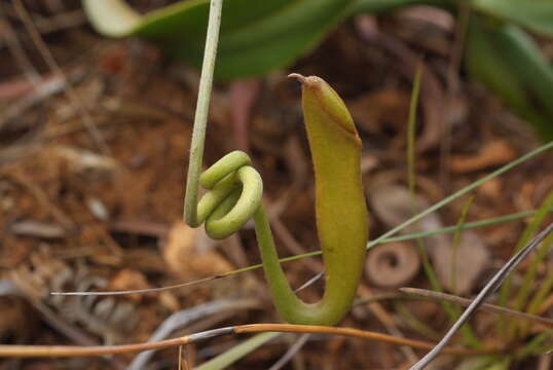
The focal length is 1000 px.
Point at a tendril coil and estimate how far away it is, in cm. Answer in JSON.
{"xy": [229, 194], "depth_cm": 29.3}
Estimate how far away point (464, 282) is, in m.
0.436
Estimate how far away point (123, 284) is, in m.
0.428
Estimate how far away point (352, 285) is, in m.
0.314
